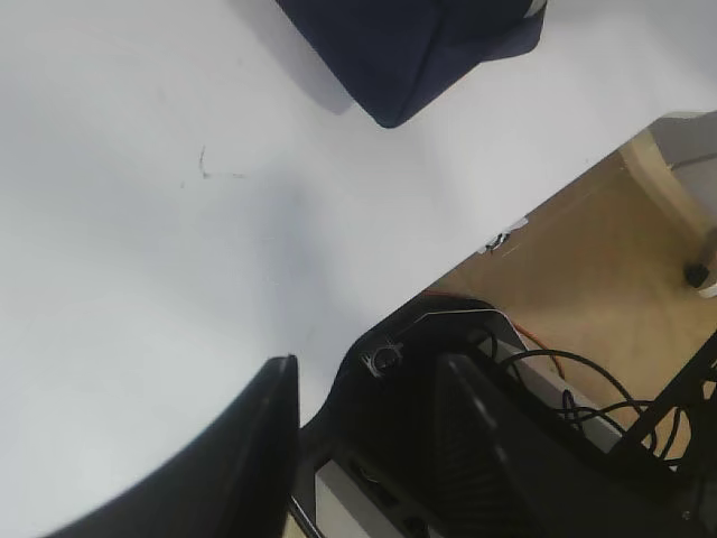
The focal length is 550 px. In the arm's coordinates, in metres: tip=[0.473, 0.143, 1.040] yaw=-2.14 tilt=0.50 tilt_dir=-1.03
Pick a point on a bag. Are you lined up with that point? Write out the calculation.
Bag: at (415, 50)
Where the gripper would land: (273, 324)
Offset right in the image ≈ 0.063 m
Offset up in the image ≈ 0.151 m
Image right, in the arm's axes = (cos(yaw), sin(yaw)) = (cos(-2.14), sin(-2.14)) = (-0.539, -0.842)
Image up, in the arm's axes = (-sin(yaw), cos(yaw)) = (0.842, -0.539)
Move = offset right × image right + offset up × image up = 0.063 × (-0.539, -0.842) + 0.151 × (0.842, -0.539) = (0.093, -0.134) m
New position = tip + move = (0.473, 0.143) + (0.093, -0.134) = (0.566, 0.009) m
Distance to move = √(0.093² + (-0.134)²) = 0.163 m
Lined up (within 0.02 m)? 0.163 ≥ 0.02, so no
